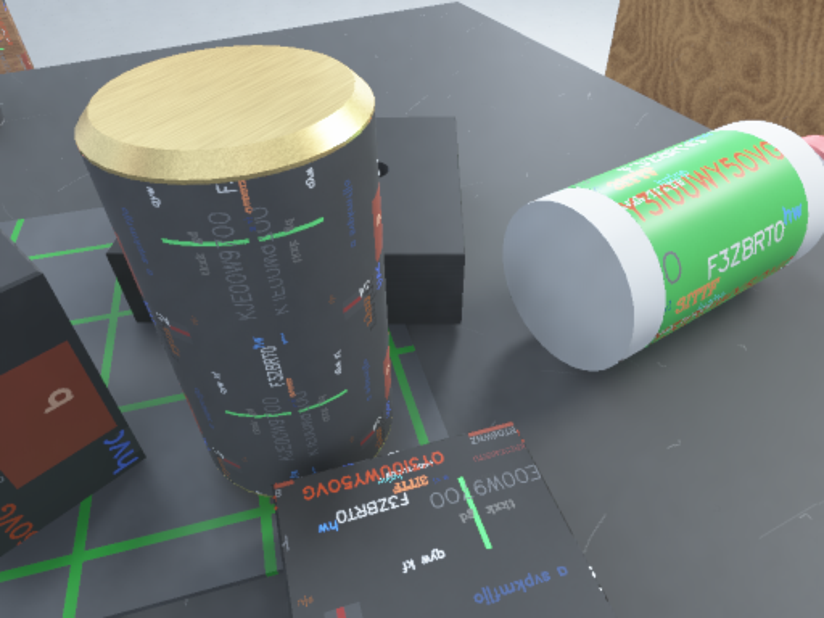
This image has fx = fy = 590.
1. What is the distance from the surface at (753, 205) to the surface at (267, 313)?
approximately 18.1 cm
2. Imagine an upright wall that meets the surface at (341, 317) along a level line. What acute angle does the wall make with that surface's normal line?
approximately 90 degrees
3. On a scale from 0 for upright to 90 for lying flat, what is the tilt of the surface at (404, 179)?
approximately 90 degrees
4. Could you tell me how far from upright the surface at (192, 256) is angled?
approximately 0 degrees
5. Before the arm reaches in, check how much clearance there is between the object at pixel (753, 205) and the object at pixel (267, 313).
approximately 6.7 cm
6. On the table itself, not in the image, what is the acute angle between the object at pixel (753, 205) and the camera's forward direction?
approximately 58 degrees
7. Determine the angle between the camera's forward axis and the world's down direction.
approximately 48 degrees
